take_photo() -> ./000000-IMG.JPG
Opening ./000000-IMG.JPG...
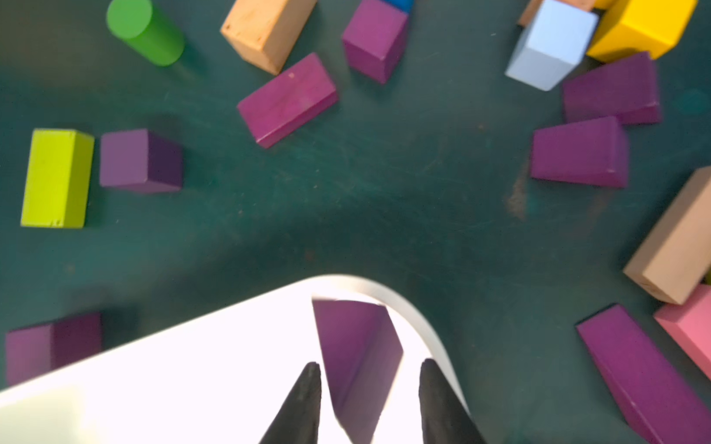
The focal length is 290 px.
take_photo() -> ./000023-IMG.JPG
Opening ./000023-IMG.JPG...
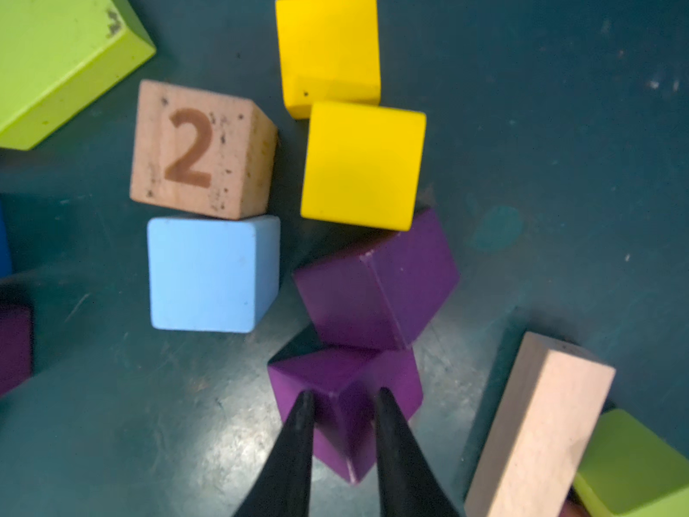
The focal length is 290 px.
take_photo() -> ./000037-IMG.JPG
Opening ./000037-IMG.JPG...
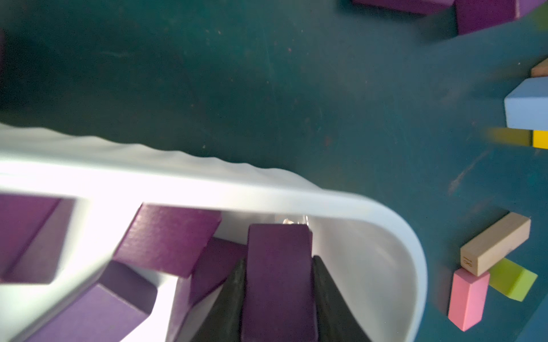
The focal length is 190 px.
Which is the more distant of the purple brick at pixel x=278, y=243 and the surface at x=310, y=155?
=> surface at x=310, y=155
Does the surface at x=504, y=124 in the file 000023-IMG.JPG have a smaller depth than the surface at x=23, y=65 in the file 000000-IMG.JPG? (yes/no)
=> yes
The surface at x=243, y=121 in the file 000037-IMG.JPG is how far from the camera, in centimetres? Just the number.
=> 10.4
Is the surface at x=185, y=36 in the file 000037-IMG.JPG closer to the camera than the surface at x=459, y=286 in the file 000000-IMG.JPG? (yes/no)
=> yes
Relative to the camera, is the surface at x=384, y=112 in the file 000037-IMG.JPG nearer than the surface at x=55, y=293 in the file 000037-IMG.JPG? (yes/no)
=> no
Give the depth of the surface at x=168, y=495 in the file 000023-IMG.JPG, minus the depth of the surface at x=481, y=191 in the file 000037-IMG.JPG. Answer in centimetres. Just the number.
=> -6.0
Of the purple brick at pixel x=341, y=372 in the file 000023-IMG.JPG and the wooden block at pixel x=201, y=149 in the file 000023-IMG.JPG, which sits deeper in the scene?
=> purple brick
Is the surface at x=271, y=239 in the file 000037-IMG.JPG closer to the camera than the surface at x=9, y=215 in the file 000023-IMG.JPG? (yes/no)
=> yes
